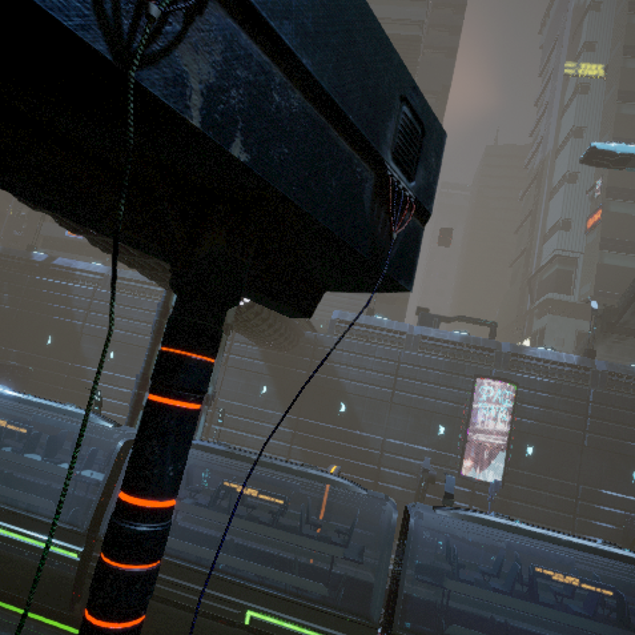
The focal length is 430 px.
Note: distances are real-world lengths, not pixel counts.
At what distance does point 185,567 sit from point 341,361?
19.3 m

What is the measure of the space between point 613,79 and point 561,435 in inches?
1840

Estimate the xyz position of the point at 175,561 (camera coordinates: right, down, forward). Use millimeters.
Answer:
(-3862, 6620, 11338)

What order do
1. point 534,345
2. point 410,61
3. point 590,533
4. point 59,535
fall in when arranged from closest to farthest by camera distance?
point 59,535
point 590,533
point 410,61
point 534,345

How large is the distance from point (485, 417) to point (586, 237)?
32.6 m

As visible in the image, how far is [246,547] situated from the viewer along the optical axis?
44.7 ft

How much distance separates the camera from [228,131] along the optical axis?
1699 mm

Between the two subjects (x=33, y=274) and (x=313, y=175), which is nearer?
(x=313, y=175)

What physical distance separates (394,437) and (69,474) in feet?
93.1

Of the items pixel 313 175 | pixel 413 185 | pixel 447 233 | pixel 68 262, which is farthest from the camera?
pixel 447 233

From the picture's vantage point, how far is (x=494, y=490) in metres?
21.5

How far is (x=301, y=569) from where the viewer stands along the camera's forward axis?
43.5ft

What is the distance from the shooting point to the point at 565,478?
2618cm

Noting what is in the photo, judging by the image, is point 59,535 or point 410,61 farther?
point 410,61

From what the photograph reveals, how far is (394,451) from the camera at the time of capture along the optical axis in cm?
2768

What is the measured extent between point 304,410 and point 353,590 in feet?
54.5

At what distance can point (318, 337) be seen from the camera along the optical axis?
1186 inches

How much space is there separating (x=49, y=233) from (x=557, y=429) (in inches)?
2014

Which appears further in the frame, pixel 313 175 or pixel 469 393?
pixel 469 393

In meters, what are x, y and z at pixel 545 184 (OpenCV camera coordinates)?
(30.95, -18.00, 58.58)

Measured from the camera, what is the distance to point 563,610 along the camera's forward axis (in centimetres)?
1135

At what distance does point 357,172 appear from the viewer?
2.38 m

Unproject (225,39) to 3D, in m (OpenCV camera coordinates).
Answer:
(-0.35, -1.07, 1.67)
